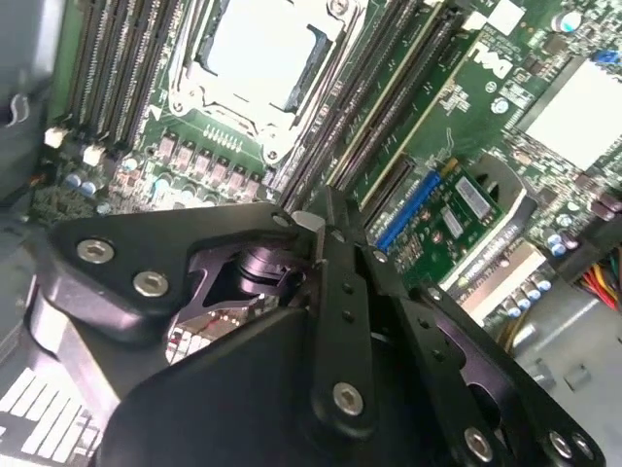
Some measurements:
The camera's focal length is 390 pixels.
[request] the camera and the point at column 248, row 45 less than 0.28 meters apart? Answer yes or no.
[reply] yes
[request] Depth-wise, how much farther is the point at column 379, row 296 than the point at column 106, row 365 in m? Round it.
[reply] 0.04
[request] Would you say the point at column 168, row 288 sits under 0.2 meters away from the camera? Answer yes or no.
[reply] yes
